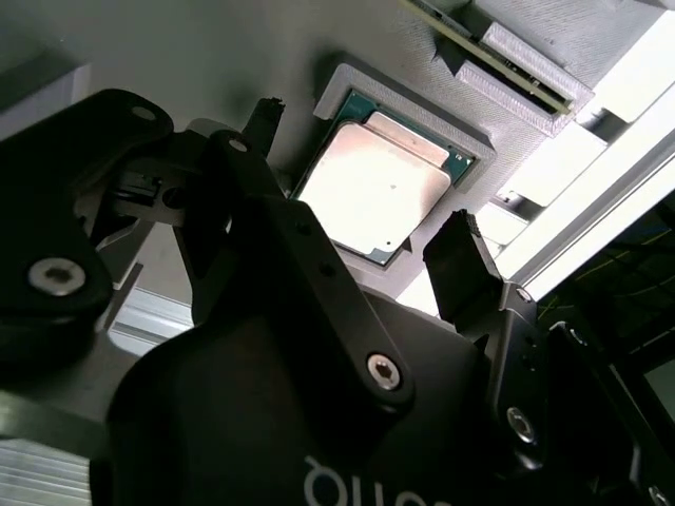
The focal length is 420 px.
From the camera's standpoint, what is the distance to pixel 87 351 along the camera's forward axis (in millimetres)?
63

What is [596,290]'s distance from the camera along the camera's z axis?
4.239 ft

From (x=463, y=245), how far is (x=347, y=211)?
1.61 inches

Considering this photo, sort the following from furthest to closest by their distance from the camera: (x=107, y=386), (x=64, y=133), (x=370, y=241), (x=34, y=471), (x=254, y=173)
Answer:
1. (x=34, y=471)
2. (x=370, y=241)
3. (x=254, y=173)
4. (x=64, y=133)
5. (x=107, y=386)

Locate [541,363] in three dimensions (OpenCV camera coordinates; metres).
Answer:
(0.048, 0.026, 0.096)

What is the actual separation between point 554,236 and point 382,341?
0.438 ft

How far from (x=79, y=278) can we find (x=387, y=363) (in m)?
0.050

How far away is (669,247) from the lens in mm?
1077

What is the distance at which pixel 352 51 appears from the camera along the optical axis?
0.407 feet

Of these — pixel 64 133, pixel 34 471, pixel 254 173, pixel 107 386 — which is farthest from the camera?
pixel 34 471

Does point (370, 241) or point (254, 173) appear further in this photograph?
point (370, 241)

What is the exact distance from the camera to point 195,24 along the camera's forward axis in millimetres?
121

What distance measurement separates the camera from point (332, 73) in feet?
0.393

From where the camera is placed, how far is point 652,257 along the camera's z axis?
1.199 metres

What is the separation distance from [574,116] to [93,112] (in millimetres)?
119

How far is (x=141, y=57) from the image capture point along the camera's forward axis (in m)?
0.127

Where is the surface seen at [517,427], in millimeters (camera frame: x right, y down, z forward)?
(32, 31, 74)

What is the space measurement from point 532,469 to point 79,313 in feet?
0.248

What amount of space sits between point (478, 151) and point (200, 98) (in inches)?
3.55

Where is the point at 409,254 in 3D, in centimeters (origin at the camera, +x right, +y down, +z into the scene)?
(3.1, 0.1, 17.2)

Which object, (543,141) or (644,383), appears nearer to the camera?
(543,141)

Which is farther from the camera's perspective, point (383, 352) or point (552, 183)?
point (552, 183)

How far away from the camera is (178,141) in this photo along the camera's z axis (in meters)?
0.111
